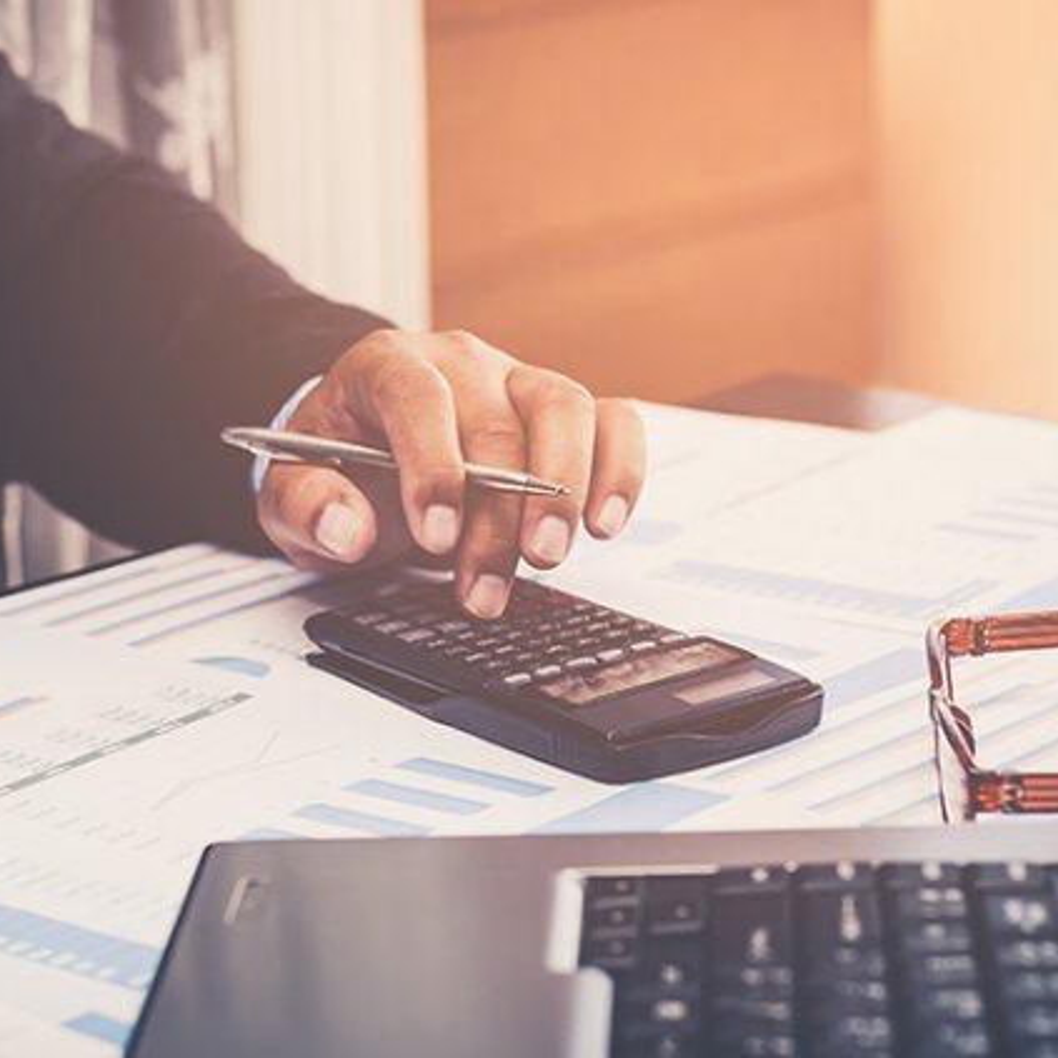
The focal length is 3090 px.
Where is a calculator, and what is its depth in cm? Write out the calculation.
Location: (566, 681)
Edge pixels: (306, 626), (816, 721)
Size in the image = sqrt((816 - 306)^2 + (721 - 626)^2) = 519 px
Real size: about 13.9 cm
Distance = focal length * real size / size in the image = 3090 * 13.9 / 519 = 82.8 cm
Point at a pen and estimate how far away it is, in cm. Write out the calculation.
Location: (371, 458)
Edge pixels: (223, 433), (566, 491)
Size in the image = sqrt((566 - 223)^2 + (491 - 433)^2) = 348 px
Real size: about 10.6 cm
Distance = focal length * real size / size in the image = 3090 * 10.6 / 348 = 94.1 cm
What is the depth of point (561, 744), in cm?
80.4
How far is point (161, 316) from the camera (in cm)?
109.2
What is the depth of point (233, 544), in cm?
100.8
